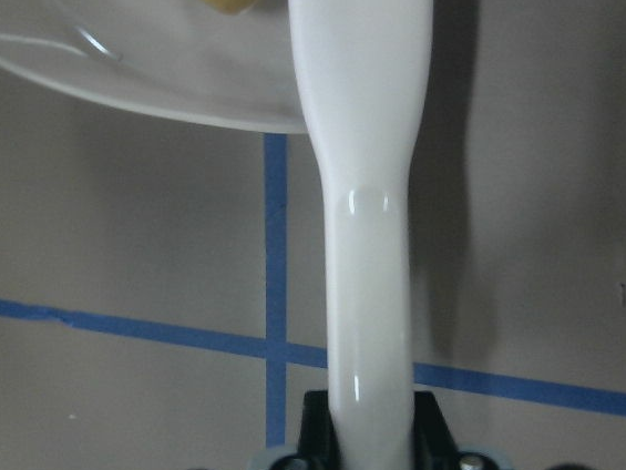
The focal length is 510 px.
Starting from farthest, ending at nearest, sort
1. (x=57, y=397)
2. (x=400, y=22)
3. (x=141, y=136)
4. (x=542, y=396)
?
(x=57, y=397), (x=141, y=136), (x=542, y=396), (x=400, y=22)

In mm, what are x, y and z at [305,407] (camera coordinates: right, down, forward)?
(-2, 49, 147)

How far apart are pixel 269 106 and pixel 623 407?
0.596ft

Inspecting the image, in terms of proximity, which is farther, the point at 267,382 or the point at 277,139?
the point at 267,382

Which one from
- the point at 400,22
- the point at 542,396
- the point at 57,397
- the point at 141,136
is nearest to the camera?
the point at 400,22

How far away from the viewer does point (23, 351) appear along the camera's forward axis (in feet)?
0.899

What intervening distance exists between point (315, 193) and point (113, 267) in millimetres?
107

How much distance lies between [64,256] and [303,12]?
0.591ft

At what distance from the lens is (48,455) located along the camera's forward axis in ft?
0.933

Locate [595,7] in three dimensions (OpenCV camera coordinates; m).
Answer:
(0.096, -0.077, 0.171)

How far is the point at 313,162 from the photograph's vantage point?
8.26 inches

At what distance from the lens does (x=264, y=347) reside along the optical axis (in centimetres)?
23.3

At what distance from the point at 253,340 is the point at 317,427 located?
0.103 metres

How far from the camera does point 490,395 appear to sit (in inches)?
8.16

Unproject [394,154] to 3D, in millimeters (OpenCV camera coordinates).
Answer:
(22, -21, 136)

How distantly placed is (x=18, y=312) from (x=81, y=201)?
7.5 centimetres

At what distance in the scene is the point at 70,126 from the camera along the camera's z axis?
23.9 cm

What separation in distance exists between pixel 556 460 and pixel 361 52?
0.588 feet

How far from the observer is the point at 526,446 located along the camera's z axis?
0.208 meters

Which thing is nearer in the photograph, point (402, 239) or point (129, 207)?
point (402, 239)

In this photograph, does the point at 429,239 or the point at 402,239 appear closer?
the point at 402,239

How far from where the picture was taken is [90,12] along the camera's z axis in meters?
0.224

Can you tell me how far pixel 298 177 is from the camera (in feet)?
0.698
